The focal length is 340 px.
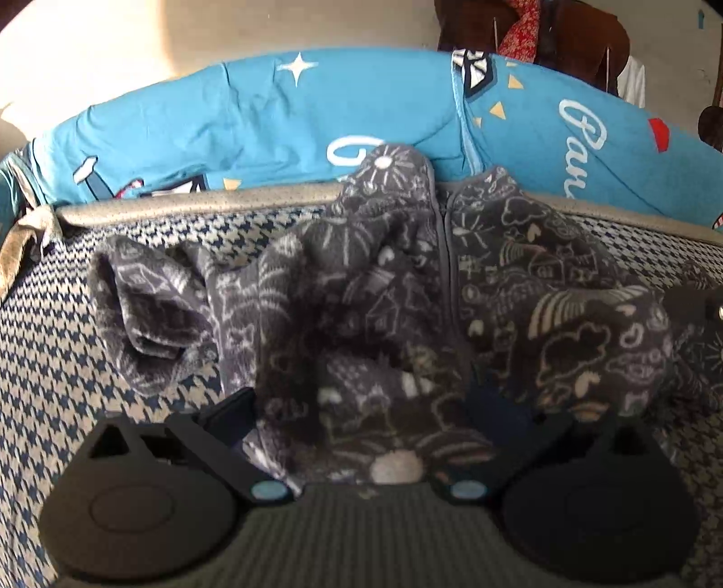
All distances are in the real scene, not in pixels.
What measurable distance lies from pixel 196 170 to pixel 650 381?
1.517ft

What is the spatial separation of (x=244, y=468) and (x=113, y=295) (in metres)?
0.181

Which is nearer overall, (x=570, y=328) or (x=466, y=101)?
(x=570, y=328)

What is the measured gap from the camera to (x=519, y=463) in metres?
0.068

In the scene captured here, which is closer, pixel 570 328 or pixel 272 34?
pixel 570 328

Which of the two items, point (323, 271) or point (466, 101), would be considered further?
point (466, 101)

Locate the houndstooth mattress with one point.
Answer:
[59,362]

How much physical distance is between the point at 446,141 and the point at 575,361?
29.6 cm

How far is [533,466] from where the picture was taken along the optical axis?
6.8 centimetres

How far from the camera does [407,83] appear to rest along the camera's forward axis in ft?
1.030

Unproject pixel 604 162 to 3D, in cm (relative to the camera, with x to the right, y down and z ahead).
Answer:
(32.2, -20.4, 34.3)

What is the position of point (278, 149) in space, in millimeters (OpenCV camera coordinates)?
(-105, -188, 348)

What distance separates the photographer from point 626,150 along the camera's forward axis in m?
0.331

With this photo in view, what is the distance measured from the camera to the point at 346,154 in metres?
0.352

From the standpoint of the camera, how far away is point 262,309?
0.149 metres

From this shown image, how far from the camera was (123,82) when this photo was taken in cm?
47.2

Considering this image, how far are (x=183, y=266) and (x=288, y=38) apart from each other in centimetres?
95.0

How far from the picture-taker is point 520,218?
0.869 feet
